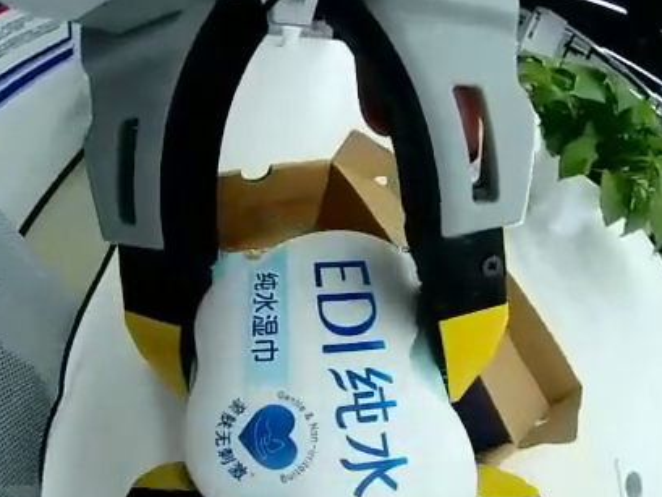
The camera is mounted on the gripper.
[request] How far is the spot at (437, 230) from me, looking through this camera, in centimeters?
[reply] 7.3 centimeters
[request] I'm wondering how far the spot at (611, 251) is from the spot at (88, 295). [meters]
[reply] 0.868 meters
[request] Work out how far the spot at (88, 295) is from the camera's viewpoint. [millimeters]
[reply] 275 millimeters
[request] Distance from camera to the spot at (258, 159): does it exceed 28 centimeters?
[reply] yep
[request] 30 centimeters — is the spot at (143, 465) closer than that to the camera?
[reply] yep
